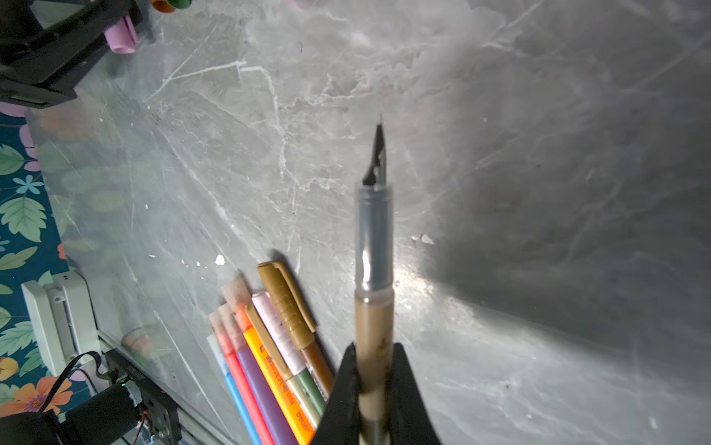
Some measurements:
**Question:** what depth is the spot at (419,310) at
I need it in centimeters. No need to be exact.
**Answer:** 13 centimeters.

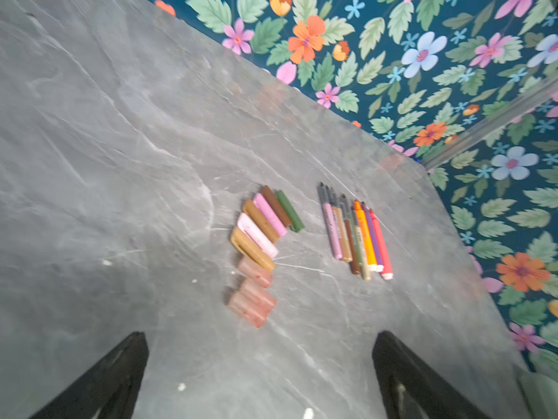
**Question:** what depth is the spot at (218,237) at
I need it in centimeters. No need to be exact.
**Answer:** 24 centimeters.

